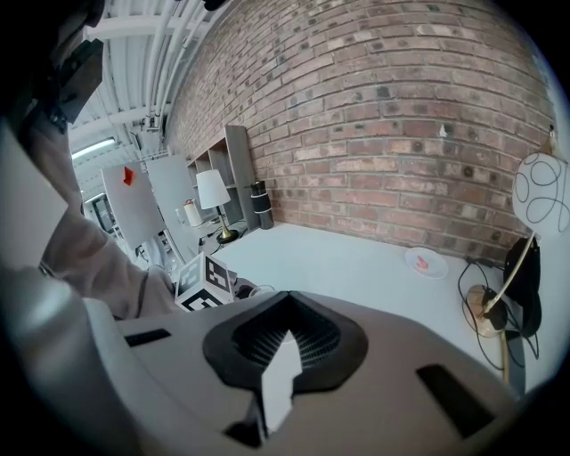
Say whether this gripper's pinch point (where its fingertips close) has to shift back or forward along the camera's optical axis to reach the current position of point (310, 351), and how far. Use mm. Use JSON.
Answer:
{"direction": "back", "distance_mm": 31}

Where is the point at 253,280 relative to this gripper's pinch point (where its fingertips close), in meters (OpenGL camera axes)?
(-0.104, -0.119, -0.302)

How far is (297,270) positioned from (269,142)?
1.947 feet

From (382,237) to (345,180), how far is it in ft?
0.854

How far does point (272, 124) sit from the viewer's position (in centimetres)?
53.7

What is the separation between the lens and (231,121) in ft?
2.274

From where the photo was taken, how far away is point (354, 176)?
43.5cm

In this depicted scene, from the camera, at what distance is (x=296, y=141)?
1.680 feet

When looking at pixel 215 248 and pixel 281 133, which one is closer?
pixel 281 133

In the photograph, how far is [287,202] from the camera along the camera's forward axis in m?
0.695

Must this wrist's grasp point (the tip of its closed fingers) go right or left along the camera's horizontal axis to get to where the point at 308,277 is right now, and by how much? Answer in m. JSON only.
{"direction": "right", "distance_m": 0.069}

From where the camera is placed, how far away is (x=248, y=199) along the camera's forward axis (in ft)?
2.412

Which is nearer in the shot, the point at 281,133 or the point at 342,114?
the point at 342,114

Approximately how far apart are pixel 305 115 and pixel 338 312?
0.608 meters

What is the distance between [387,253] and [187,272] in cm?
55.4

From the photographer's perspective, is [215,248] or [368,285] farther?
[215,248]

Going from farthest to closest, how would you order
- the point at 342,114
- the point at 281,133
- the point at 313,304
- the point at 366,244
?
the point at 281,133 > the point at 366,244 > the point at 342,114 > the point at 313,304

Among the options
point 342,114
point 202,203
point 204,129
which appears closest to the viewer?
point 342,114

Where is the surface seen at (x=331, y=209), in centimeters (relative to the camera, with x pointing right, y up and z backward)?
(18.5, 7.4, -55.1)

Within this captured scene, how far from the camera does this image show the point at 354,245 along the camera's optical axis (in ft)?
1.585

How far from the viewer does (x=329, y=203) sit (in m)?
0.545

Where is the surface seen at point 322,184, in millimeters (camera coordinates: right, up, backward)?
(142, 174, -528)

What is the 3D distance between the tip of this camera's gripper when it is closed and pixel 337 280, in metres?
0.311

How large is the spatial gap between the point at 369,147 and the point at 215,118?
107.1 centimetres

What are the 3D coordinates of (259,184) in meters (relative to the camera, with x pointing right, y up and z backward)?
(-0.140, 0.210, -0.641)

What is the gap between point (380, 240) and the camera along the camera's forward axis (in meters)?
0.463

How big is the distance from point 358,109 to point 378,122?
0.078 meters
